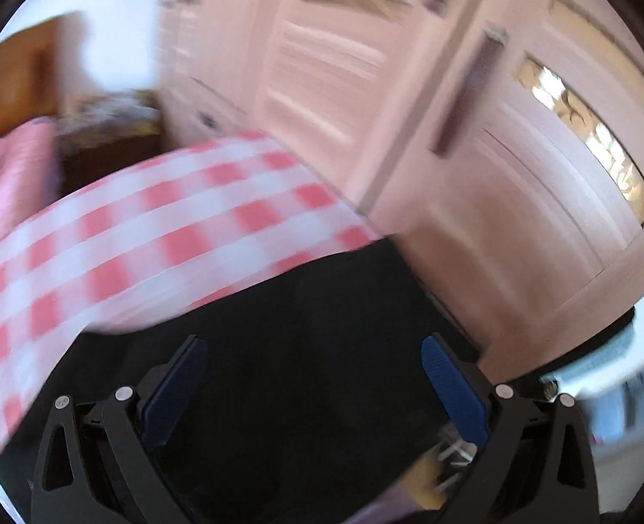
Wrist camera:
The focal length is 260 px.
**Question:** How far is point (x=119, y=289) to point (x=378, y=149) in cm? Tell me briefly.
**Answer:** ~39.7 centimetres

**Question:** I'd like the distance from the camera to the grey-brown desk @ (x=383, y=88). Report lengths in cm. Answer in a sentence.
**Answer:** I can't see the grey-brown desk here.

